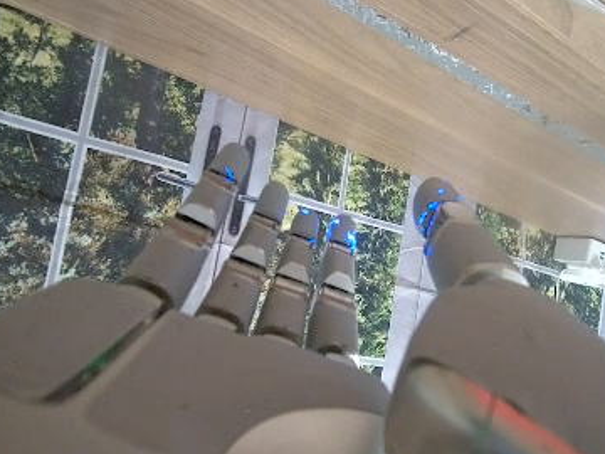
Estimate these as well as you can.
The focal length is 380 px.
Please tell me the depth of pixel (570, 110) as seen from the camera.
12.3 inches.

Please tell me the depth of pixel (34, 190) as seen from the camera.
17.7 inches.

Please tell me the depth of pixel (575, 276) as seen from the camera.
28.4 inches.

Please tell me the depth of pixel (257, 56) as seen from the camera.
15.2 inches.

